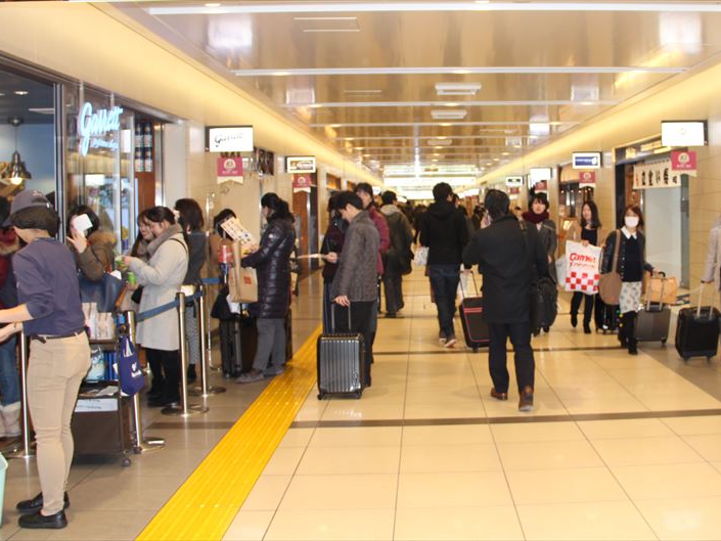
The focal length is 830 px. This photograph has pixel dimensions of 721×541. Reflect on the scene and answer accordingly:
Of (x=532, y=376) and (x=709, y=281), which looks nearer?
(x=532, y=376)

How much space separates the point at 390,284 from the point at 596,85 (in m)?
3.74

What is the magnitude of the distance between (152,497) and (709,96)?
8923mm

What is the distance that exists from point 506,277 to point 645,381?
1946 millimetres

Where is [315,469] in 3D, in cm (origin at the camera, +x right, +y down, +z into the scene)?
(-26, 115, 479)

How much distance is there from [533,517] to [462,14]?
4.23m

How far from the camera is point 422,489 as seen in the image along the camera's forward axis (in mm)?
4383

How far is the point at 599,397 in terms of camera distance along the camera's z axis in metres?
6.46

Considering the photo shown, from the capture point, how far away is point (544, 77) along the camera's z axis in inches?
384

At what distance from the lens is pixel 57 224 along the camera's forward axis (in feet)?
13.2

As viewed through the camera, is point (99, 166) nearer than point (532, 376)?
No

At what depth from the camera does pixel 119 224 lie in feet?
26.9

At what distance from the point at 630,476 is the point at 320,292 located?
37.8 ft

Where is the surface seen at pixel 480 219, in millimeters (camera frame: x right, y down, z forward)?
(2803, -1198, 19354)

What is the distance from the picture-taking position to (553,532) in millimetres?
3720

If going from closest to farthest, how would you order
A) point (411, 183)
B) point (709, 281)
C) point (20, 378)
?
point (20, 378) → point (709, 281) → point (411, 183)

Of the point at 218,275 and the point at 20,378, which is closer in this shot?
the point at 20,378

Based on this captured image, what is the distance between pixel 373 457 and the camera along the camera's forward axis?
500 centimetres

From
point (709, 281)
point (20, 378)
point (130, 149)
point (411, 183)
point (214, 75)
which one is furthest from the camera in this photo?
point (411, 183)

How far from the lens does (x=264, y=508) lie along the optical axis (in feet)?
13.6

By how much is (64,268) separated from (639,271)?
6.06 metres

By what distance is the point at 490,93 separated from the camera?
1104 cm

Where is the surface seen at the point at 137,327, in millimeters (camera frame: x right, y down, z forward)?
(-1661, 427, 6226)
